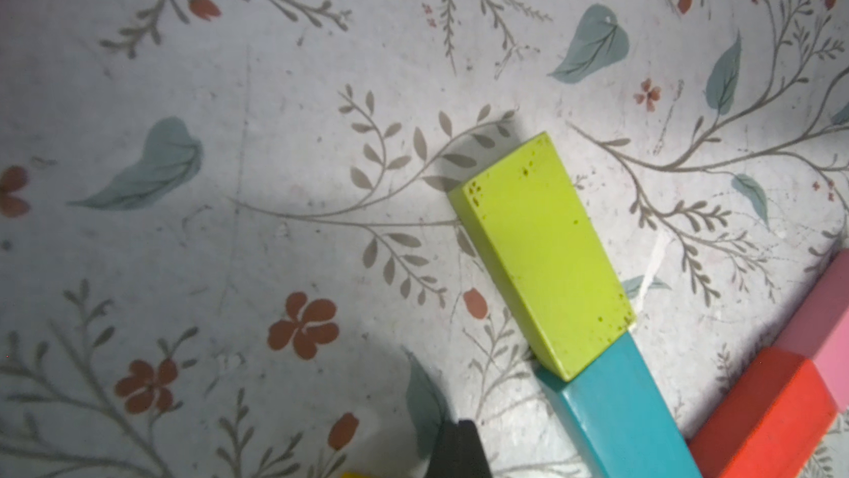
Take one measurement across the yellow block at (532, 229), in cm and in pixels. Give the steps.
True span ≈ 5.9 cm
Edges: (496, 163), (600, 353)
Span in pixels = sqrt((600 - 496)^2 + (353 - 163)^2) = 217 px
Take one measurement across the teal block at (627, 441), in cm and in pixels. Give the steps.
True span ≈ 3.1 cm
Edges: (586, 463), (673, 418)
Span in pixels = sqrt((673 - 586)^2 + (463 - 418)^2) = 98 px
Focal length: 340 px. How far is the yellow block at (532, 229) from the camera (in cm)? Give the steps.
Distance = focal length * true span / span in pixels = 340 * 5.9 / 217 = 9.2 cm
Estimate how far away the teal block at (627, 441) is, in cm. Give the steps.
Distance = focal length * true span / span in pixels = 340 * 3.1 / 98 = 10.8 cm
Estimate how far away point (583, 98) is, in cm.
11.4
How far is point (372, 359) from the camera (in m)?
0.10
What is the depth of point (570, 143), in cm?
11.3
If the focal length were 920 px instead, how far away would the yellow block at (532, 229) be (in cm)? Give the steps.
Distance = focal length * true span / span in pixels = 920 * 5.9 / 217 = 25.0 cm
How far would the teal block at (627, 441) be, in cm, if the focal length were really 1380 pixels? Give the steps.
Distance = focal length * true span / span in pixels = 1380 * 3.1 / 98 = 43.7 cm
